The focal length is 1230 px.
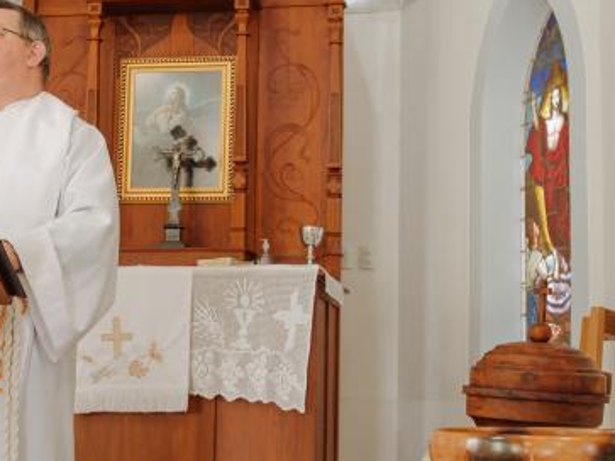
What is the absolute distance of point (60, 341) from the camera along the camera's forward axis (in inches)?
121

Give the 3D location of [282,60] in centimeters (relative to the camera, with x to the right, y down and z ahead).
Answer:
(-14, -94, 683)

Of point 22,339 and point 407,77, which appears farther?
point 407,77

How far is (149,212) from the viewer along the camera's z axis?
6685 mm

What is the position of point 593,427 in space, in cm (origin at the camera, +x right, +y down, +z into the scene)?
(33, 23, 145)

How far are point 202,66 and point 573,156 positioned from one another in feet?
6.88

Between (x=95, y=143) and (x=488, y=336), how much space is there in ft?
12.6

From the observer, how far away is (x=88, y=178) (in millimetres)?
3300

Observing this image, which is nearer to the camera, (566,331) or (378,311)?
(566,331)

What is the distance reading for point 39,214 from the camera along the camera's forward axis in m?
3.29

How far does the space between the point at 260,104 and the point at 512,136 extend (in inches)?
56.7

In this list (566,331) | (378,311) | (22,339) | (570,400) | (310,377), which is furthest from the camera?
(378,311)

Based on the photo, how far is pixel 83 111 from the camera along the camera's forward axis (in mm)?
6739

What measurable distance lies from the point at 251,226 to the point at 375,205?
1.21 m

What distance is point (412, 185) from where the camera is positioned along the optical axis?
753 centimetres

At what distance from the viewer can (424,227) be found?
740 cm

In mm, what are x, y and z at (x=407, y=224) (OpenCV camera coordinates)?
(605, -35, 7520)

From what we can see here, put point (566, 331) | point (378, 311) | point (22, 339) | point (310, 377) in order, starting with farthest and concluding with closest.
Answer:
1. point (378, 311)
2. point (566, 331)
3. point (310, 377)
4. point (22, 339)

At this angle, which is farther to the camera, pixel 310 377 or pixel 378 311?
pixel 378 311

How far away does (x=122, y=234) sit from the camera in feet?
21.9

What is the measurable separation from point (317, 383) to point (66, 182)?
212 centimetres

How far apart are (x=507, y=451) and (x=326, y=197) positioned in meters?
5.37

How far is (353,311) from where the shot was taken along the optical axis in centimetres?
755
